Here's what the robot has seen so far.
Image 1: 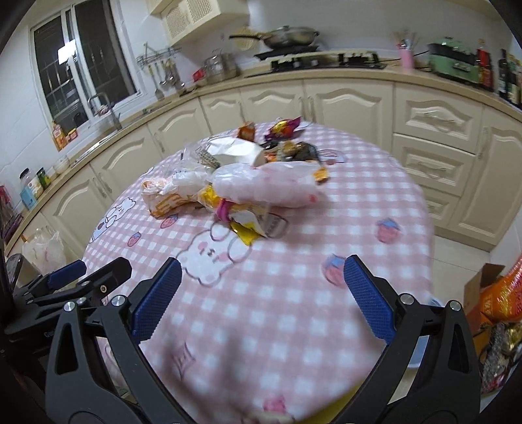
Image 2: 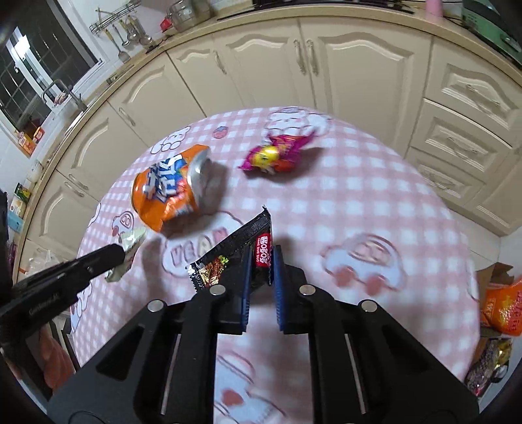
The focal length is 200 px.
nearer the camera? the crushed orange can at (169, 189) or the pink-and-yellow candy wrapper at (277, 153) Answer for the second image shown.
the pink-and-yellow candy wrapper
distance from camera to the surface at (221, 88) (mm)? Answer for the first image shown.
1078 mm
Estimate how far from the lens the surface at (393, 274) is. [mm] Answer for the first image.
135 mm
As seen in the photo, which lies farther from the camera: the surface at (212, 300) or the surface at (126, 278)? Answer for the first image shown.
the surface at (212, 300)
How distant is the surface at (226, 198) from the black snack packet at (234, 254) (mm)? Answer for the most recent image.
75 mm
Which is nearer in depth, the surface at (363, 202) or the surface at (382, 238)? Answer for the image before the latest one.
the surface at (382, 238)
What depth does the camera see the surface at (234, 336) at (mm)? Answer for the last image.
134 mm
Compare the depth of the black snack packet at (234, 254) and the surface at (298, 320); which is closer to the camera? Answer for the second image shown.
the surface at (298, 320)
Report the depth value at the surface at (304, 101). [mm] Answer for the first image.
843 mm
